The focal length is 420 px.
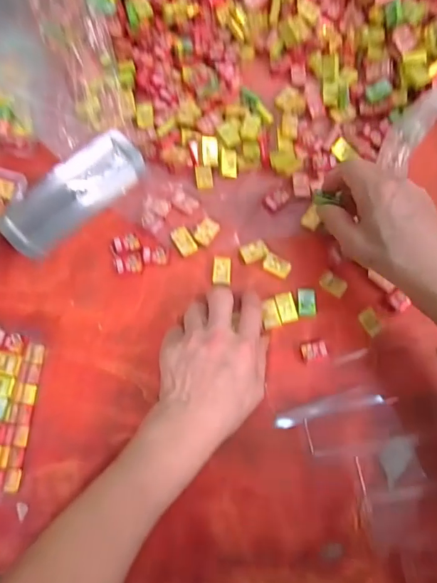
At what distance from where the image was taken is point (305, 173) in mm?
431

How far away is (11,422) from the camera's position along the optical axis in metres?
0.34

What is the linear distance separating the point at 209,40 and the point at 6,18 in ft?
0.67

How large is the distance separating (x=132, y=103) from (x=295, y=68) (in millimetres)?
188

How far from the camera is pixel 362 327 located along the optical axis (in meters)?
0.39

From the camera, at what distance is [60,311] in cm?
39.0

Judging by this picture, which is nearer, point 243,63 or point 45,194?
point 45,194

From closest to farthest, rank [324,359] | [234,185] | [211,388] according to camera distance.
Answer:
[211,388]
[324,359]
[234,185]

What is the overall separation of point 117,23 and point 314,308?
0.35 m

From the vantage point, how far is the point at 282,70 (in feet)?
1.52

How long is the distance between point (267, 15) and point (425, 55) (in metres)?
0.17

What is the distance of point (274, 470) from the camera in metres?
0.35

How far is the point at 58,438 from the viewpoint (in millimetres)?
354

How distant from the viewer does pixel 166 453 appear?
11.77 inches

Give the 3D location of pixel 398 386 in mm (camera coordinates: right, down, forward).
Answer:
(168, 89, 393)

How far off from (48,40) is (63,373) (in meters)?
0.32

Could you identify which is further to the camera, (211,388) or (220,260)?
(220,260)

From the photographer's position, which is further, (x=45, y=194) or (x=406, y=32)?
(x=406, y=32)

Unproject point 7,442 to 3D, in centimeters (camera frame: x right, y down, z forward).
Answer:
(-17.2, 12.2, 34.1)

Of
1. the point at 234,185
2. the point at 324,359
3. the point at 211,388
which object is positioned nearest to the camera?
the point at 211,388

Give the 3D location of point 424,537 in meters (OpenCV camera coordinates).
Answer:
(0.176, 0.210, 0.358)

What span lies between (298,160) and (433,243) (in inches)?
6.83

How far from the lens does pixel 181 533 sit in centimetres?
34.3
